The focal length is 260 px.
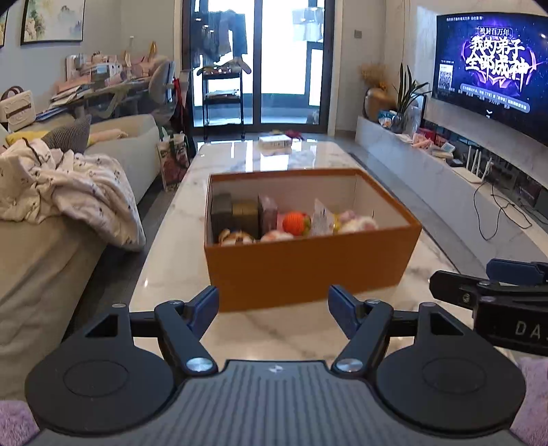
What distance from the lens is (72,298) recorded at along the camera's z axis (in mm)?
589

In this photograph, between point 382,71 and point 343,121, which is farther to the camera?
point 343,121

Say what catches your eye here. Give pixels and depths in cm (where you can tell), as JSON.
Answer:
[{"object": "crumpled blanket", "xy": [69, 191], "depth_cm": 58.2}, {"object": "marble coffee table", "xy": [267, 329], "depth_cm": 31.9}, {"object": "TV", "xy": [493, 65]}, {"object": "pink carton", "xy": [268, 214], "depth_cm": 40.0}, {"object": "low marble cabinet", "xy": [445, 171], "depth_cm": 125.4}, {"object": "white packet", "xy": [322, 219], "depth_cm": 36.1}]

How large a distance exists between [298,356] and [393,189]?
1639 millimetres

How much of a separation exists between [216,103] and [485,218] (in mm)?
2513

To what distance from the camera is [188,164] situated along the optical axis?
1.59 metres

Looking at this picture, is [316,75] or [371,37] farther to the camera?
[316,75]

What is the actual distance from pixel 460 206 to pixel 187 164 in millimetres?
1698

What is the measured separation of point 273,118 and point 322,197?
2.69 metres

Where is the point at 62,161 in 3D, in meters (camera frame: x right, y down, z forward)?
(-0.778, -0.247, 0.668)

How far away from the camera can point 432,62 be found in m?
1.40

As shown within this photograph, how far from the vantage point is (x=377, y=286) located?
0.37m

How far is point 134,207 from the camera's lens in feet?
3.21

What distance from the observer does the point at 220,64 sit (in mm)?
2239

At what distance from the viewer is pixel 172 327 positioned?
77 millimetres

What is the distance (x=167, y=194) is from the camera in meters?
1.50

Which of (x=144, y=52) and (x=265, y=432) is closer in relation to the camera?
(x=265, y=432)

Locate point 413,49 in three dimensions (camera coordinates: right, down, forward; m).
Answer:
(1.231, -1.597, 1.599)
